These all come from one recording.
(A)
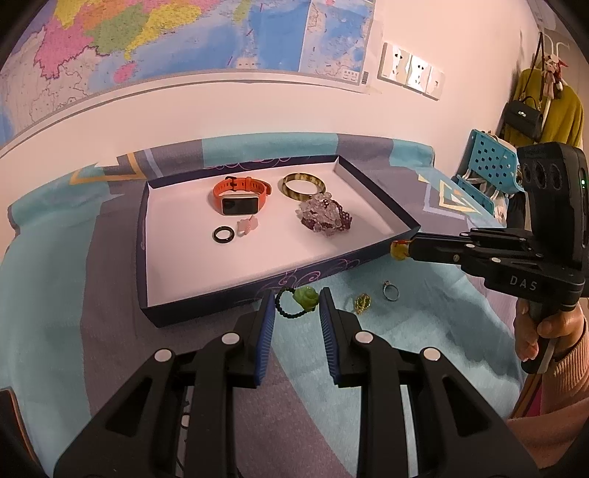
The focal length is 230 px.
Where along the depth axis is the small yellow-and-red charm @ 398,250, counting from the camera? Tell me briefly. 169 mm, roughly.
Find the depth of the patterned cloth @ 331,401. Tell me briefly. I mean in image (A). It's about 130 mm away.
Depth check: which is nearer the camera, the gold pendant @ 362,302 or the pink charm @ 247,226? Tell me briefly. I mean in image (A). The gold pendant is nearer the lens.
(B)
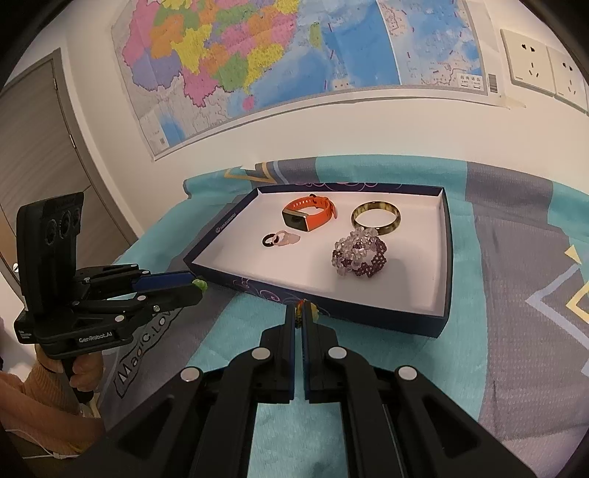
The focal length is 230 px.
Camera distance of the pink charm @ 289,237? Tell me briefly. 280 mm or so.
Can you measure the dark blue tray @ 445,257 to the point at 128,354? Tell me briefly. Just about 376 mm.
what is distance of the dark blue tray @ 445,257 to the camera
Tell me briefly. 175 mm or so.
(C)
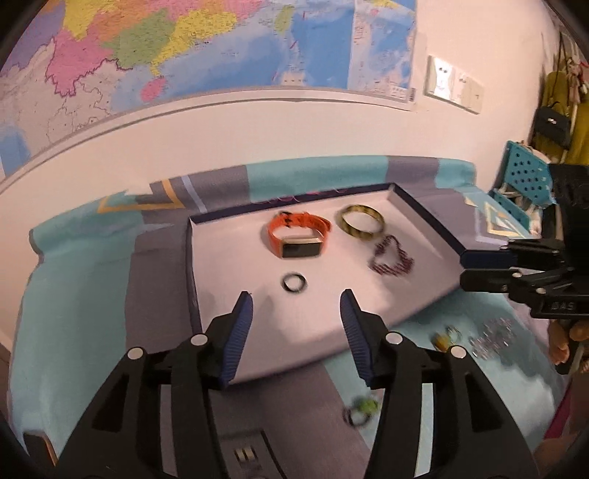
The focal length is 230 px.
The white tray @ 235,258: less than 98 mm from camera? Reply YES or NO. NO
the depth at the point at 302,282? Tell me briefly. Around 214 mm.
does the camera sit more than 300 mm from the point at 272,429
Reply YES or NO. NO
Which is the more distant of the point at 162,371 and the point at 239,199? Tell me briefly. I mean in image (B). Looks like the point at 239,199.
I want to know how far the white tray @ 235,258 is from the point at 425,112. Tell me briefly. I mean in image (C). Around 441 mm, point to point.
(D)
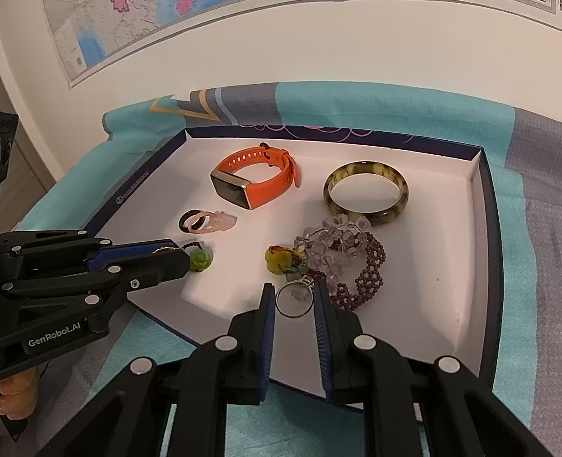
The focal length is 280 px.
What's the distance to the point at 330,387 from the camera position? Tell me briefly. That's 67 mm.
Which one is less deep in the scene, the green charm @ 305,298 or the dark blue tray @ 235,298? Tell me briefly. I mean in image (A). It's the green charm.
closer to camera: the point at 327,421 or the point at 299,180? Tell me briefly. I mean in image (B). That's the point at 327,421.
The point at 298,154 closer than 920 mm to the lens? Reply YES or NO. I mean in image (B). YES
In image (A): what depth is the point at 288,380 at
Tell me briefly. The camera is 140 mm from the point at 288,380.
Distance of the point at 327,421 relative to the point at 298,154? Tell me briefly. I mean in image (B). It's about 408 mm.
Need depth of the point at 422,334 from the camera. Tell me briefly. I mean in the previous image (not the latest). Around 175 mm.
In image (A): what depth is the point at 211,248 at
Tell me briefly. Close to 214 mm.
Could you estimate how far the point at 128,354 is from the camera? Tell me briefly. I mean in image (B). That's 208 mm.
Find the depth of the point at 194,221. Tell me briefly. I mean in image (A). Close to 237 mm.
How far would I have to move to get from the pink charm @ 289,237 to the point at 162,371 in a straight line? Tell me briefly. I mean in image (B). Just about 219 mm.
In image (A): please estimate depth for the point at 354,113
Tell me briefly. The camera is 401 mm from the point at 354,113.
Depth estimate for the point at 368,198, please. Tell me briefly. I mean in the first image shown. Estimated at 315 mm.
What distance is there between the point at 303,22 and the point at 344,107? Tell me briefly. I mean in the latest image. It's about 103 mm.
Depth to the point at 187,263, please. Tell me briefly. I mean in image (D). Looks like 163 mm.
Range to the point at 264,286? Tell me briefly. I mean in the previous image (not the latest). Estimated at 209 mm.
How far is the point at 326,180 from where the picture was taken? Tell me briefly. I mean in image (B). Close to 380 mm.
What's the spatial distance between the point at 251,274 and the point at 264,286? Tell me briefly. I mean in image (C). Around 20 mm.
